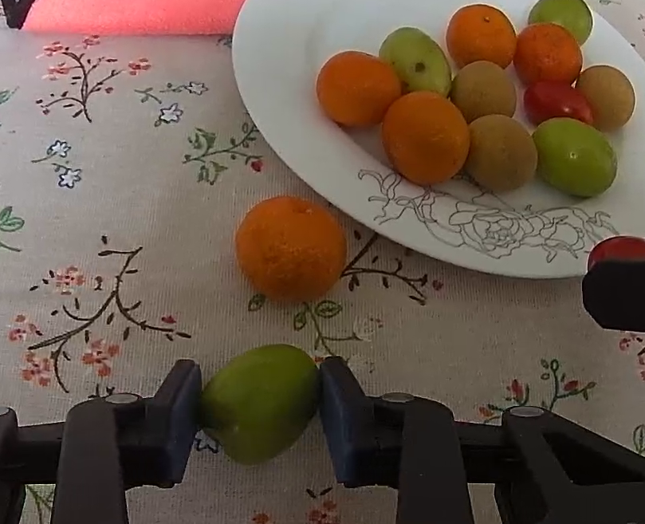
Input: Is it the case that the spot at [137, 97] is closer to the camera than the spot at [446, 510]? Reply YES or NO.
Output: NO
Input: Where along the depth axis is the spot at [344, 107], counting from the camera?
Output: The spot at [344, 107] sits about 20.7 cm away.
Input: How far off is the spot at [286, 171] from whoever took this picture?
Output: About 21.6 cm.
